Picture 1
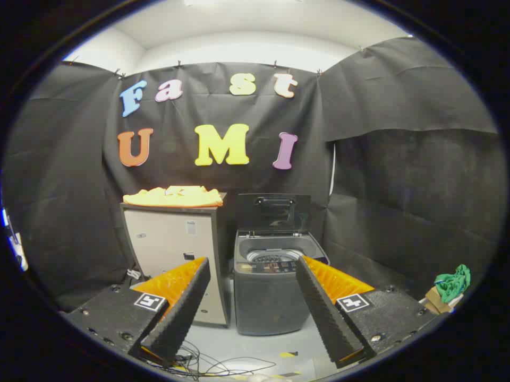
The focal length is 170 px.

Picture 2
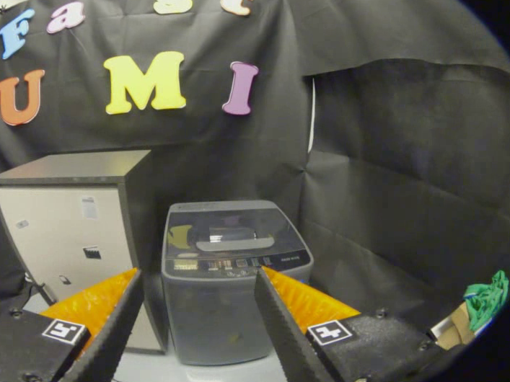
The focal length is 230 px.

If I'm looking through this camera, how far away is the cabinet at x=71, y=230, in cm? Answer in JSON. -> {"estimate_cm": 35.1}
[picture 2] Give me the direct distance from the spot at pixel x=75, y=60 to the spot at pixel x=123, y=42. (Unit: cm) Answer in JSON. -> {"estimate_cm": 21.8}
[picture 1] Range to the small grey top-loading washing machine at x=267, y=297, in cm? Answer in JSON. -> {"estimate_cm": 51.6}
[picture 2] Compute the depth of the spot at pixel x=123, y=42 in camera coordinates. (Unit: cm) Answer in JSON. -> {"estimate_cm": 61.8}
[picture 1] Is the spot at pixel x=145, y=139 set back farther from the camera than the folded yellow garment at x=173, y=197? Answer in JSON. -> {"estimate": true}
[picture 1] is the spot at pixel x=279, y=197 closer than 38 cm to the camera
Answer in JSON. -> {"estimate": false}
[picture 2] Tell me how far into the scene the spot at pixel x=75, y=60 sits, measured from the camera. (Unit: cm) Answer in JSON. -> {"estimate_cm": 56.4}
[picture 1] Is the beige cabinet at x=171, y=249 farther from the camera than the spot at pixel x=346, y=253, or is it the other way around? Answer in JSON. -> {"estimate": "spot at pixel x=346, y=253"}
